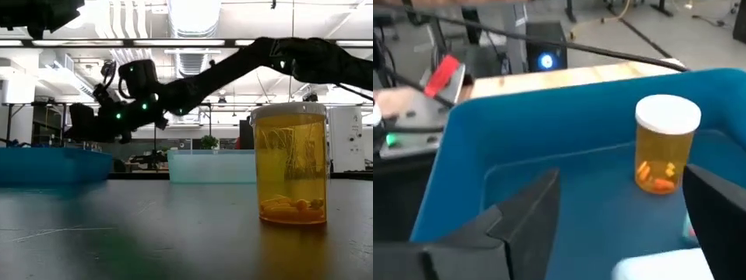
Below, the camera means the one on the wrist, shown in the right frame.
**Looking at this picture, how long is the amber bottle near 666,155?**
about 7.7 cm

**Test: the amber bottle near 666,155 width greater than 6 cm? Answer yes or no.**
no

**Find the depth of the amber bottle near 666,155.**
about 20.4 cm

